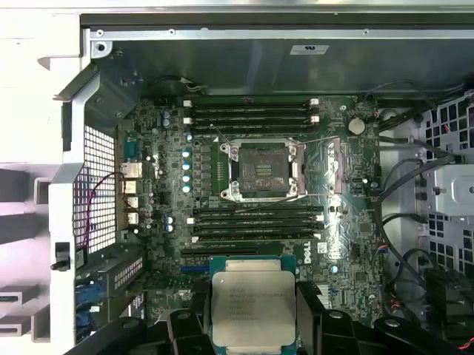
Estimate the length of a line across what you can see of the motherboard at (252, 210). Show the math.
Actual size ≈ 29.7 cm
Opposite edges: (124, 210), (375, 210)
Size in pixels = 375 - 124 = 251 px
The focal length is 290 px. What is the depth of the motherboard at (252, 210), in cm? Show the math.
Depth = focal length * actual size / size in pixels = 290 * 29.7 / 251 = 34.3 cm
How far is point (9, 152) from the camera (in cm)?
36.4
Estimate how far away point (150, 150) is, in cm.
35.2
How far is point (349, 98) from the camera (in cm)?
35.9
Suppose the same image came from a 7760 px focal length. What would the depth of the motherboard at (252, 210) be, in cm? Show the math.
Depth = focal length * actual size / size in pixels = 7760 * 29.7 / 251 = 918.2 cm
